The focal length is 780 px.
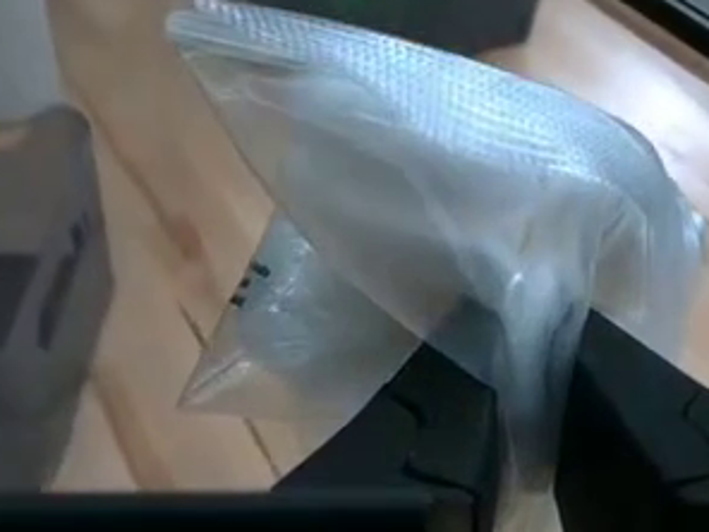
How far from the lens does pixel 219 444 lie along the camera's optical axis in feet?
1.02

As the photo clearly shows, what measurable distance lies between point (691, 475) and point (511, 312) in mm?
30

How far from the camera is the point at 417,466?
0.208 ft

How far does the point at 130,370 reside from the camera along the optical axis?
1.092 ft

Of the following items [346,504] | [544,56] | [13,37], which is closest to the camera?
[346,504]

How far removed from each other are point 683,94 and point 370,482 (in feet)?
1.48

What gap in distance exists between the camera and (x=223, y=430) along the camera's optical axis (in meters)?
0.31

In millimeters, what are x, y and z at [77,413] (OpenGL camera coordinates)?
(-104, -56, -321)

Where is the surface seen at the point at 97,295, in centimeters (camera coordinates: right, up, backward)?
(-10.2, -1.1, -33.3)

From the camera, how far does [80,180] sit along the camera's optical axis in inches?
11.70

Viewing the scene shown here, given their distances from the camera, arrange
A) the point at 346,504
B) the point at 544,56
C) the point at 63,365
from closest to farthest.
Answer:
the point at 346,504, the point at 63,365, the point at 544,56

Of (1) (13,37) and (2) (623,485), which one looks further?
(1) (13,37)

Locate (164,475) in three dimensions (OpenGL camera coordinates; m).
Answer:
(-0.068, -0.076, -0.303)

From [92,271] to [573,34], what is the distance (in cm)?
33.5

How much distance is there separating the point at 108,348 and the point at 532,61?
0.30m

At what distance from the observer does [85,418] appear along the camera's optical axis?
31.9 centimetres

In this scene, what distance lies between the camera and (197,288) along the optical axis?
0.36m

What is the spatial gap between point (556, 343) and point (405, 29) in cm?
37.8

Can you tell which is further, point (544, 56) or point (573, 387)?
point (544, 56)

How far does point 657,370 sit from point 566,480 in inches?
0.83

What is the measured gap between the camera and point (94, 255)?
324 mm

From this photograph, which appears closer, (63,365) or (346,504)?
(346,504)

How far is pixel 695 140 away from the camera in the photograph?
421 mm
